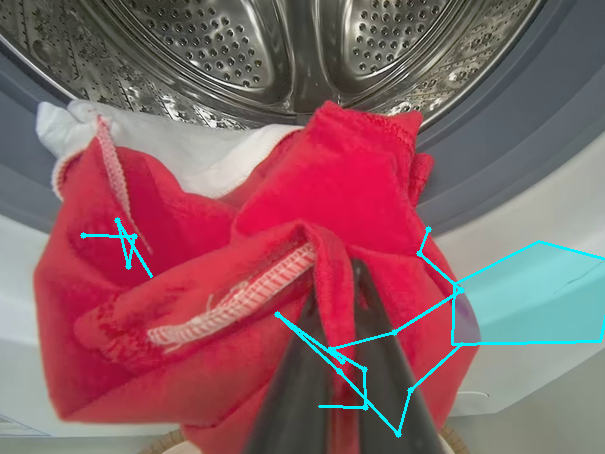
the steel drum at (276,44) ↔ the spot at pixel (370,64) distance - 13 centimetres
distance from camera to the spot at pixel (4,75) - 17 centimetres
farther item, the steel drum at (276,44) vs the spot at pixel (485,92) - the steel drum at (276,44)
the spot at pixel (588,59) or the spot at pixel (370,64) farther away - the spot at pixel (370,64)
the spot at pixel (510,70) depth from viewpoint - 14 centimetres
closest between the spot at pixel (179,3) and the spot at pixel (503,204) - the spot at pixel (503,204)
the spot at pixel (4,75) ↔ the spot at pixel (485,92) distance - 25 centimetres
